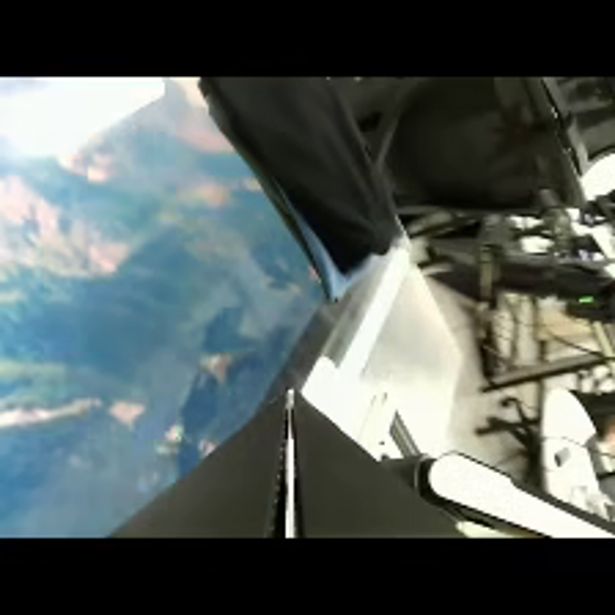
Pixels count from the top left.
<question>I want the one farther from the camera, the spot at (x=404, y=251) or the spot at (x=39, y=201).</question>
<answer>spot at (x=404, y=251)</answer>
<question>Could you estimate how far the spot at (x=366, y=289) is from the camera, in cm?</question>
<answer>104.2</answer>
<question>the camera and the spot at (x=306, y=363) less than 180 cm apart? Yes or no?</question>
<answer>Yes</answer>
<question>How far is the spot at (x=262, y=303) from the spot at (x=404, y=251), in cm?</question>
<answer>48.0</answer>
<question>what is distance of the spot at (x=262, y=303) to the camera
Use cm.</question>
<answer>79.8</answer>
